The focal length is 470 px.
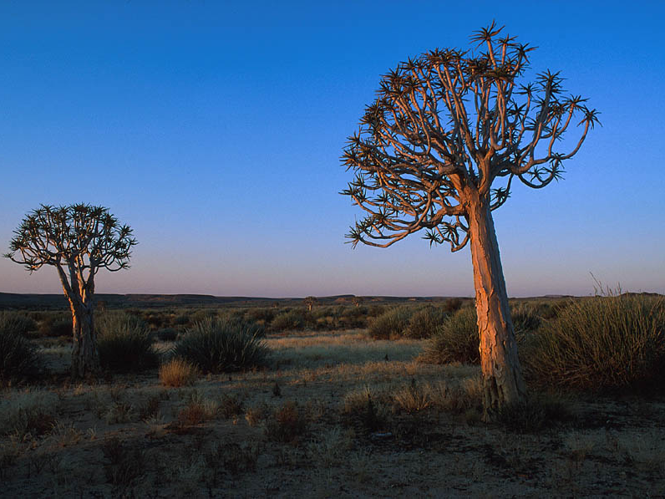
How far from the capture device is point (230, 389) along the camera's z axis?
9599 millimetres

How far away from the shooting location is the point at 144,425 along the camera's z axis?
666 cm

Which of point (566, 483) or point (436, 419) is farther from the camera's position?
point (436, 419)

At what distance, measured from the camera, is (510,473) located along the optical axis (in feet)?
15.1

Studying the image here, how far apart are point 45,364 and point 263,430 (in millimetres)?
9882

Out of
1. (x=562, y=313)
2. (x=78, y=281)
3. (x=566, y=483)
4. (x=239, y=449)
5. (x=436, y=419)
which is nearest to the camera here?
(x=566, y=483)

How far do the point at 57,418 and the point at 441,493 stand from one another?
5.74m

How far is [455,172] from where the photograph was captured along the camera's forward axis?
21.5 ft

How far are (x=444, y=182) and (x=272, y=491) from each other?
459 centimetres

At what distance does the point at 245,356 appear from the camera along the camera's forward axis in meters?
12.5

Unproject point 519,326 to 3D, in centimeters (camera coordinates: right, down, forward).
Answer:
(558, 229, 1381)

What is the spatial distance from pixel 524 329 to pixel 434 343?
3046 mm

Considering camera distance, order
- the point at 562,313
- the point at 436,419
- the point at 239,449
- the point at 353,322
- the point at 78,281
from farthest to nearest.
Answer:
the point at 353,322
the point at 78,281
the point at 562,313
the point at 436,419
the point at 239,449

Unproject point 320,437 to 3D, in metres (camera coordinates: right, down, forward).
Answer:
(-0.15, 2.42, 5.99)

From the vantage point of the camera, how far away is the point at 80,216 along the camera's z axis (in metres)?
11.6

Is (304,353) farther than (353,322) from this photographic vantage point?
No

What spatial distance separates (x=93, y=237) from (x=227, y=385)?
519 centimetres

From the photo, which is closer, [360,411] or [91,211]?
[360,411]

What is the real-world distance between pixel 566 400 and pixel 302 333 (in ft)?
65.8

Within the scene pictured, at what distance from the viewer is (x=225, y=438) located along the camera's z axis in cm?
600

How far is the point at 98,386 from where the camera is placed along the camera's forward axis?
33.0 ft

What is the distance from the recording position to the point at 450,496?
4.19 m

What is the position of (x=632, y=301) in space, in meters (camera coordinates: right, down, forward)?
(5.68, 0.98, 8.73)
